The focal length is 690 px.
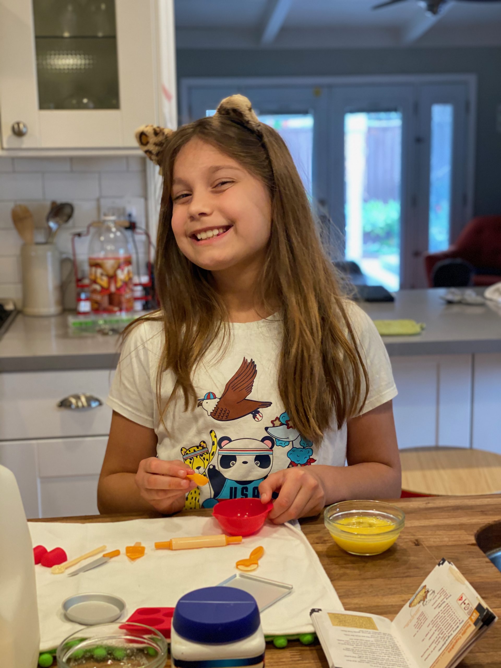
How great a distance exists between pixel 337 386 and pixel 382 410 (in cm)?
10

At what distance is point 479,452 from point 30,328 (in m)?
1.44

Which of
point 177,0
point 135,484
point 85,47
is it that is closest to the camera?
point 135,484

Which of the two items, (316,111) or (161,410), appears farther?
(316,111)

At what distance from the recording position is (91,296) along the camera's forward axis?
234 centimetres

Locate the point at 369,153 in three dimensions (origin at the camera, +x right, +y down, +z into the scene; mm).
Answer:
(1292, -1950, 7496)

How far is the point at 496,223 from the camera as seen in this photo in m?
6.96

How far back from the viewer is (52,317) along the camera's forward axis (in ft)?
8.06

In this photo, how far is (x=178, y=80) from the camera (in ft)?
23.5

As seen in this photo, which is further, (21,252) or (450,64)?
(450,64)

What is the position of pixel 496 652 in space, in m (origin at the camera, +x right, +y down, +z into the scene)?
(0.22, 0.29, 0.63)

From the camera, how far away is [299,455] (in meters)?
1.11

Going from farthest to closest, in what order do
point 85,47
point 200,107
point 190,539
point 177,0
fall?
1. point 200,107
2. point 177,0
3. point 85,47
4. point 190,539

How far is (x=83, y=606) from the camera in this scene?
707mm

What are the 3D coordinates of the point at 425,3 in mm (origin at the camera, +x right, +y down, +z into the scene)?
(1118, -2111, 4426)

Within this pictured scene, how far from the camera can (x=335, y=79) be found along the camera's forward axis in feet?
23.9

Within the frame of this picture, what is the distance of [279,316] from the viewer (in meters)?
1.20

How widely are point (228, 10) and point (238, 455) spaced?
6115mm

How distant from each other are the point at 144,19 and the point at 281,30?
5479 millimetres

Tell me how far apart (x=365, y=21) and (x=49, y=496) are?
6374 millimetres

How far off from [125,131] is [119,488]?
57.3 inches

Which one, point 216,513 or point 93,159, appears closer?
point 216,513

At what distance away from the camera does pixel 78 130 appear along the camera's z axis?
2.22 m
